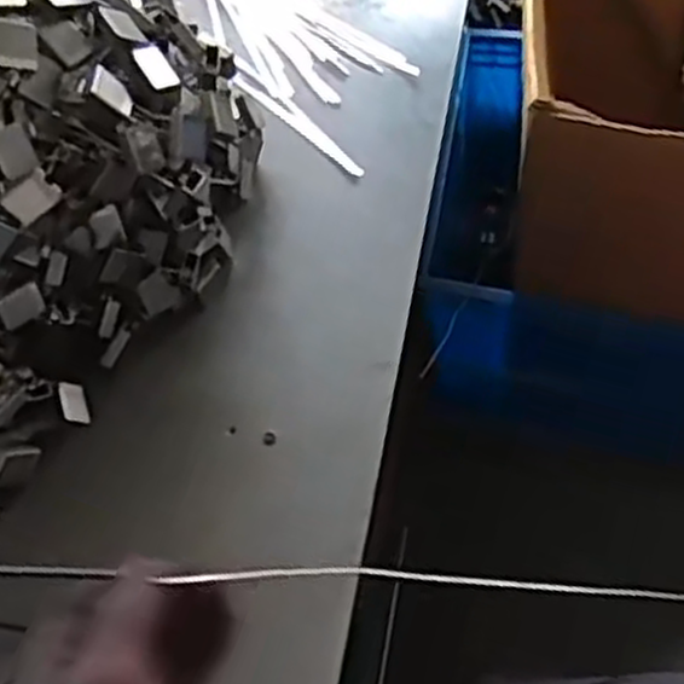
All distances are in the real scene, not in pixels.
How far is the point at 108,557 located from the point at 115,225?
0.800ft

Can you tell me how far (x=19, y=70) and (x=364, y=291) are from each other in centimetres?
32.5

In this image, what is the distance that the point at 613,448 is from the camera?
1363 mm

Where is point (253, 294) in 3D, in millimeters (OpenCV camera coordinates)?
(-73, -43, 833)

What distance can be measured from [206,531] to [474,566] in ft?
2.407

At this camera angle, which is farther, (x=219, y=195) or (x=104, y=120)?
(x=219, y=195)

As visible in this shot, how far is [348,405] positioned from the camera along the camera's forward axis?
0.747 metres

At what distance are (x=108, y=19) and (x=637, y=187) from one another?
522mm

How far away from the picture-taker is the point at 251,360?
0.796m

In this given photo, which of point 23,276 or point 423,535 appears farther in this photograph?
point 423,535

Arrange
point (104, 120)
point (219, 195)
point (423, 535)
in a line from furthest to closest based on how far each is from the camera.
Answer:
point (423, 535) → point (219, 195) → point (104, 120)

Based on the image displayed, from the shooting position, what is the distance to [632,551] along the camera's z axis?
1.385 metres

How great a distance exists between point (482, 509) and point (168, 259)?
0.740 metres

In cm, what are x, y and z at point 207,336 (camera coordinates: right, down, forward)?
(-10.8, -0.7, 80.8)

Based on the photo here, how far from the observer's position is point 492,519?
1.367 m

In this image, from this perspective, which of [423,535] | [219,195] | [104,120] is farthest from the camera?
[423,535]

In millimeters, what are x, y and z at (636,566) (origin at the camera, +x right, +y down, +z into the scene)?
(435, 328, 1381)

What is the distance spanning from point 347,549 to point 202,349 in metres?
0.204

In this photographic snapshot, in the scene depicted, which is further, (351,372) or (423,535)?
(423,535)

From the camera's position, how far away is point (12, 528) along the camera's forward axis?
0.712 metres

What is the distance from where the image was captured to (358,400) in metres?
0.746

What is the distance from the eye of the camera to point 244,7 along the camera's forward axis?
1050mm

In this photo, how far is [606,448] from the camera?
4.465 ft
